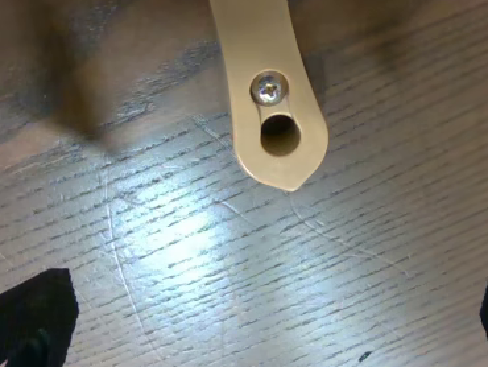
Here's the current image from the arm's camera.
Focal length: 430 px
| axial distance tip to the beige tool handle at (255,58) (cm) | 3.0 |
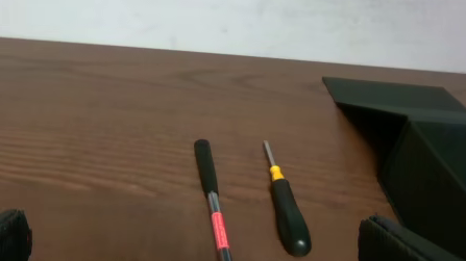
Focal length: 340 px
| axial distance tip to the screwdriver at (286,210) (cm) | 15.7 |
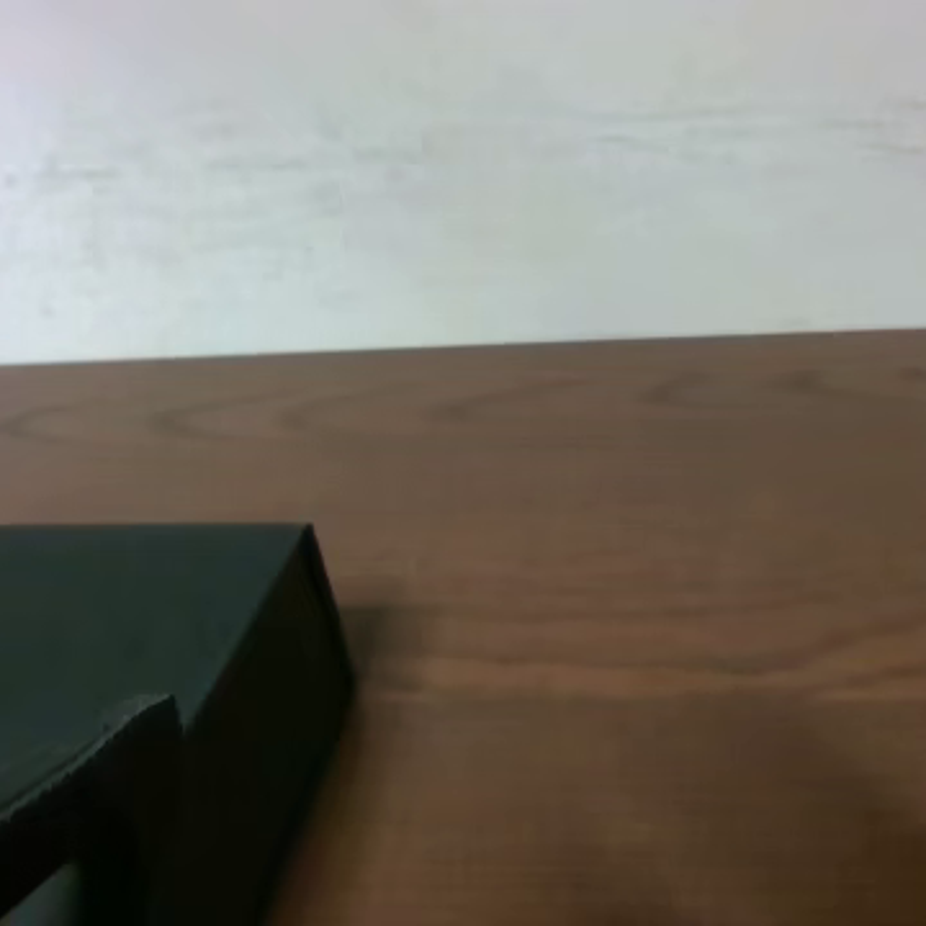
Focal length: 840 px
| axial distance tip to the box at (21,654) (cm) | 12.5 |
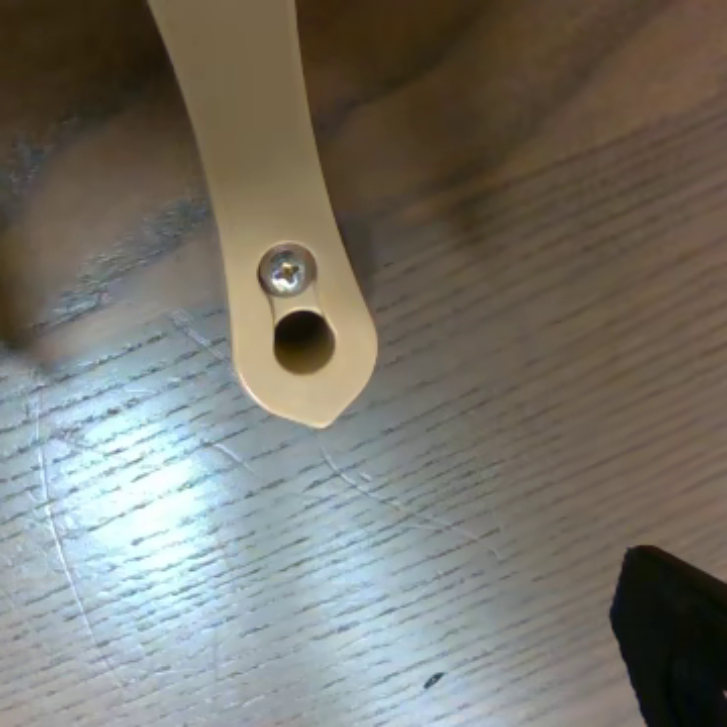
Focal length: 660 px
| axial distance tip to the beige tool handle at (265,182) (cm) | 3.1 |
